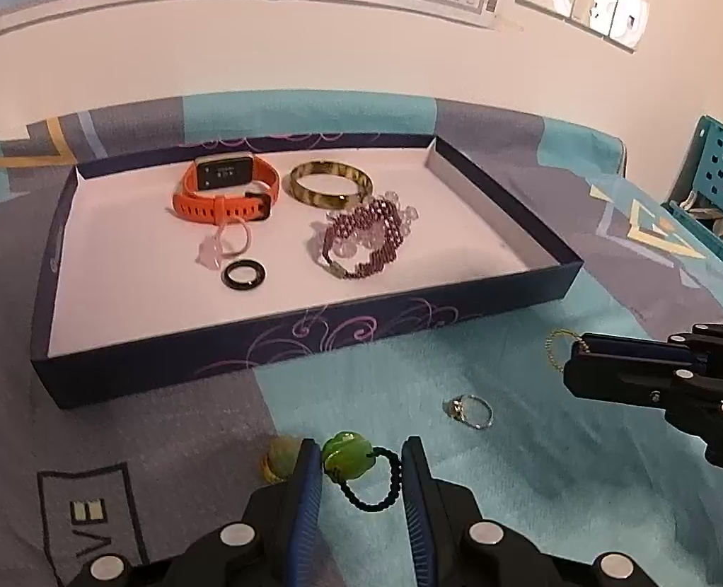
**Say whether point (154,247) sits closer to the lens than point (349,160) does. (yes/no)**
yes

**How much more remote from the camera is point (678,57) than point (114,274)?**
Taking point (114,274) as the reference, point (678,57) is farther away by 30.1 cm.

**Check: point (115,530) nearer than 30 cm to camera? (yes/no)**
yes

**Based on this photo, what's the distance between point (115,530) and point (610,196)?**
The distance from point (115,530) to point (610,196) is 54.1 cm.

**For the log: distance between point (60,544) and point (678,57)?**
The distance of point (60,544) from point (678,57) is about 91.7 cm.

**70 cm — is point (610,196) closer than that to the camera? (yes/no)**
yes

